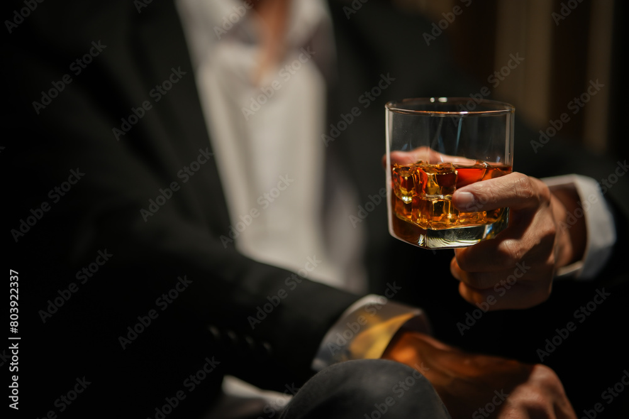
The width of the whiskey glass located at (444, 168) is 8 cm.
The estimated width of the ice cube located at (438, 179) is 2 cm.
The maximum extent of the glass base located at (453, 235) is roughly 7 cm.
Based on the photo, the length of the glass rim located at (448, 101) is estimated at 9 cm.
